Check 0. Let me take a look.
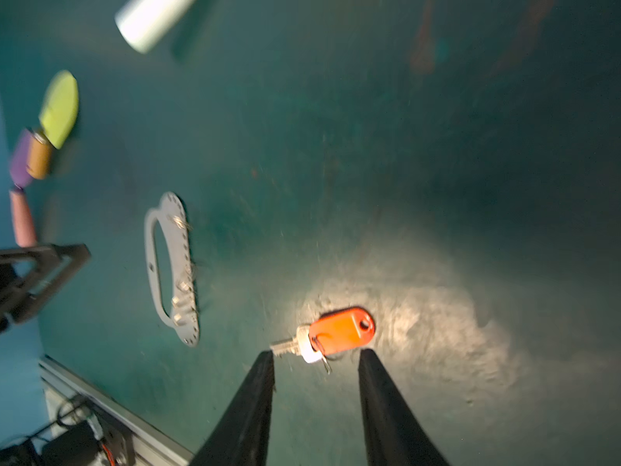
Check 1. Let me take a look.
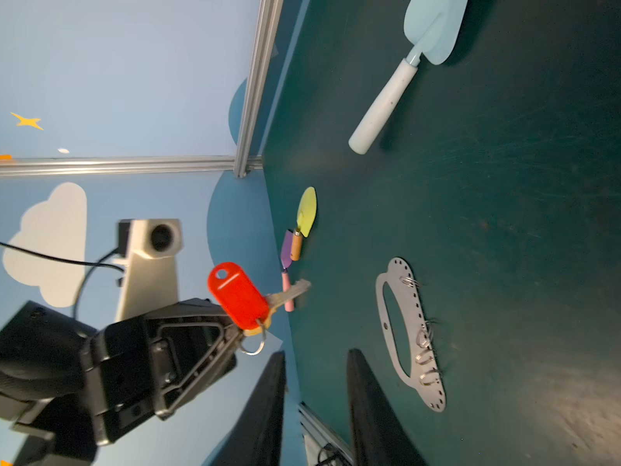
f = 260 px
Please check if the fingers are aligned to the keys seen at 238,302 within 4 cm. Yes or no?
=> no
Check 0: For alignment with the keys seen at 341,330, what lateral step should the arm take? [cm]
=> 2.1 cm to the right
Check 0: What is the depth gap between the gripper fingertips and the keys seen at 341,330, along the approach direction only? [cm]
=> 6.4 cm
